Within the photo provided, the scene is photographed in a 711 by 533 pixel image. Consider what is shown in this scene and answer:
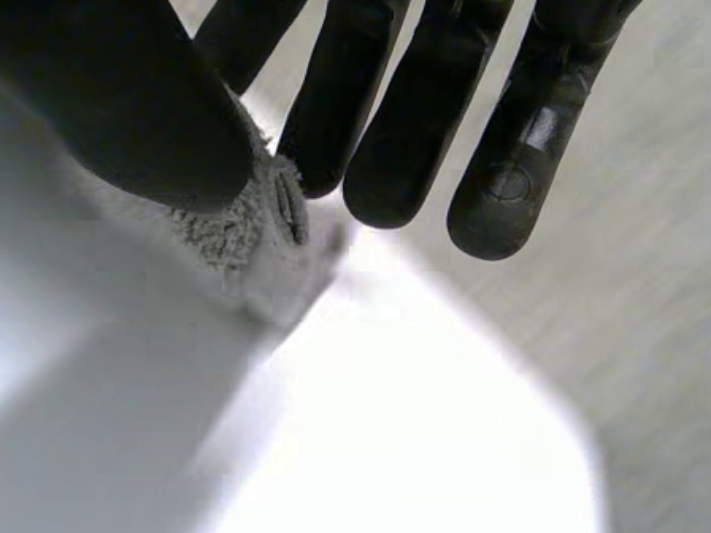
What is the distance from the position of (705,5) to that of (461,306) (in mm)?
350

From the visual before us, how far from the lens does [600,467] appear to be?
0.702 m

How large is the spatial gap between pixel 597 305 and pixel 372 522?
0.378 m

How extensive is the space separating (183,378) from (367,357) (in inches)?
7.52

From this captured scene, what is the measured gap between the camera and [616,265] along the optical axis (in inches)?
24.96

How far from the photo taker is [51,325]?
0.300 m

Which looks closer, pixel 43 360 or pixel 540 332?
pixel 43 360

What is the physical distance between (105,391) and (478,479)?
0.307m

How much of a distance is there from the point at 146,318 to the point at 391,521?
19.0 centimetres

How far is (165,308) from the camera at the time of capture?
0.370 m

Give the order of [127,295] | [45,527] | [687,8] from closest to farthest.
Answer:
1. [45,527]
2. [127,295]
3. [687,8]

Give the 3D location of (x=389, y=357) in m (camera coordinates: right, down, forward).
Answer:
(0.027, 0.075, 0.530)

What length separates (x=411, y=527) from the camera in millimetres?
396

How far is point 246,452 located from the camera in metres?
0.343

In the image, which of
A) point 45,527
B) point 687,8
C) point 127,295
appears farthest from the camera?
point 687,8

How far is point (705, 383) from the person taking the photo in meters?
0.648

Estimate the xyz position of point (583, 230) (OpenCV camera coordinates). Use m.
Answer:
(0.220, -0.035, 0.631)

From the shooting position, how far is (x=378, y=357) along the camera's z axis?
0.517m

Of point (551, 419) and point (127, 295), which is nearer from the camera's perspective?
point (127, 295)

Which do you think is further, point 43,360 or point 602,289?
point 602,289

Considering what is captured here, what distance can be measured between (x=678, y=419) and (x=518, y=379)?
15.7 centimetres

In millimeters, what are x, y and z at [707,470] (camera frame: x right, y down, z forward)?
(354, 206, 676)

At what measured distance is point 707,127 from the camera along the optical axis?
577 mm
